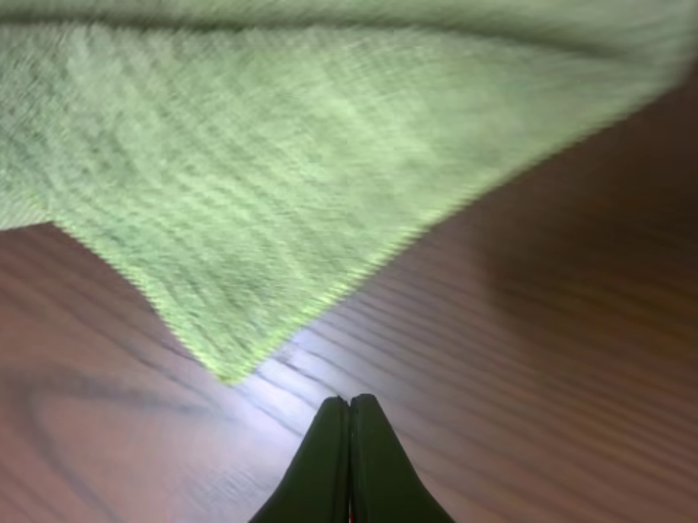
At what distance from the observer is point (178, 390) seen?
0.178 metres

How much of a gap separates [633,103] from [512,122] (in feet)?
0.102

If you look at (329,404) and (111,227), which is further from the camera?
(111,227)

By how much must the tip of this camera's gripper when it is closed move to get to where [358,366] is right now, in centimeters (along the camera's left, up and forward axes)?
(-0.4, -0.1, 6.3)

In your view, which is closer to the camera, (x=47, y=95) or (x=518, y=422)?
(x=518, y=422)

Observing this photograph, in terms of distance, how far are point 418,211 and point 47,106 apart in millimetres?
145

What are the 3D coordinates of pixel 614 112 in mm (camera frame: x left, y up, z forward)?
(-73, 41, 129)

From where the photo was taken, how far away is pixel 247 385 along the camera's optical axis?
0.170 m

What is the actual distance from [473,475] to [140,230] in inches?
5.65

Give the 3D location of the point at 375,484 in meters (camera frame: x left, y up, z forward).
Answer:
(-0.003, -0.029, 0.060)

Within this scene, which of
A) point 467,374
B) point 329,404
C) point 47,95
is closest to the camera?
point 329,404

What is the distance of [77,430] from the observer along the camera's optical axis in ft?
0.636

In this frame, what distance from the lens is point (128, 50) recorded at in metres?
0.163

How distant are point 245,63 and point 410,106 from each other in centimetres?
5.7

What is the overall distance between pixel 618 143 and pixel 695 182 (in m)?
0.022

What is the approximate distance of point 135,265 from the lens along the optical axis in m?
0.174

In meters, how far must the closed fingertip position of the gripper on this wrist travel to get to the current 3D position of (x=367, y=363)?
0.063

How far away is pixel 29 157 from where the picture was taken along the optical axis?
18.0cm

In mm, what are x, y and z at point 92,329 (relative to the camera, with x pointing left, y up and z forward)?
(101, -27, 185)

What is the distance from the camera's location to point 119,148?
0.555ft

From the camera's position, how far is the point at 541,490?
148 mm

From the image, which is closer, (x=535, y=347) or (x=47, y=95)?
(x=535, y=347)

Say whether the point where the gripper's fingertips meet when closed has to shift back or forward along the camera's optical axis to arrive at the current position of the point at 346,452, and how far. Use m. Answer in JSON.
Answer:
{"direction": "back", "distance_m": 0.021}

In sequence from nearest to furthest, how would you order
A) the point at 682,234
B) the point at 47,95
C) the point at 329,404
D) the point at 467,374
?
the point at 329,404 < the point at 682,234 < the point at 467,374 < the point at 47,95

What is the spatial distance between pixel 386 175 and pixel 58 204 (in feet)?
0.419

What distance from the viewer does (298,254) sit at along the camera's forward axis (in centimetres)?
15.8

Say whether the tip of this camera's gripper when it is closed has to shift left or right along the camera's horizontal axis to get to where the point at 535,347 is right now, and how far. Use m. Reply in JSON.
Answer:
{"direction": "right", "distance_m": 0.058}
